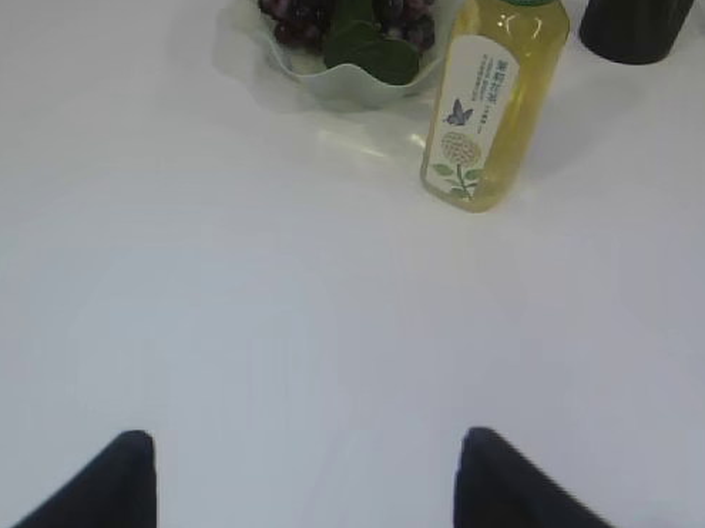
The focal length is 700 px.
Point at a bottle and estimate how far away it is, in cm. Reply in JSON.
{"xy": [512, 27], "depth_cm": 36.7}
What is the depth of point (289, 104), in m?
0.529
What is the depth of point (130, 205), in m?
0.460
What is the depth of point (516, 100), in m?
0.395
